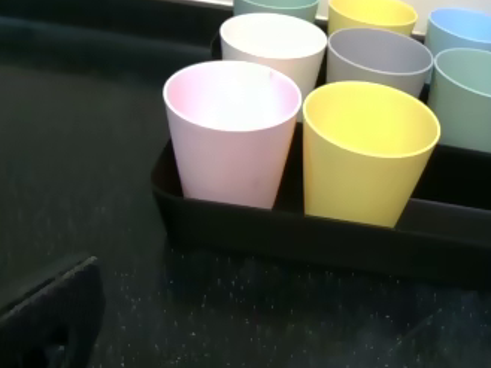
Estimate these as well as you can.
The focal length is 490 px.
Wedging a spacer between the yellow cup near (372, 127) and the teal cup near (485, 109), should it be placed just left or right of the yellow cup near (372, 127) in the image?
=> right
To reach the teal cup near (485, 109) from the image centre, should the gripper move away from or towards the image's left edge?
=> away from
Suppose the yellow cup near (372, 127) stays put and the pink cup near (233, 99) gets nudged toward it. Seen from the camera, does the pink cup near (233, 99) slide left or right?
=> right
